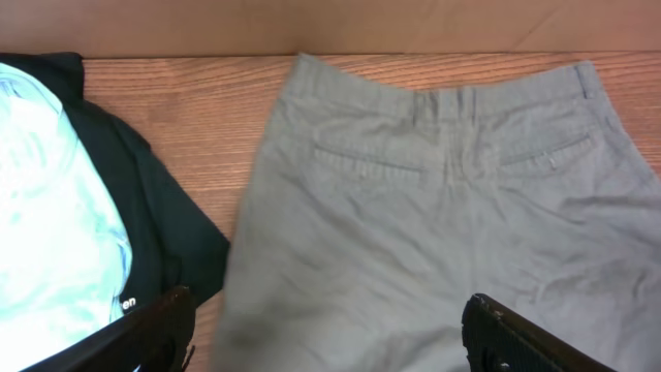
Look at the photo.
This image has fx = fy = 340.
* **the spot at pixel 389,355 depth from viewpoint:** 15 inches.
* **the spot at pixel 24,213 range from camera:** 13 inches.
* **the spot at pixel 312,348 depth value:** 14 inches.
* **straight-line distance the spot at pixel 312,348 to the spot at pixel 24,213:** 13 inches.
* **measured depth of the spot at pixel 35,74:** 14 inches.
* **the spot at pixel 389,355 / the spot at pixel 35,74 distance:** 20 inches.
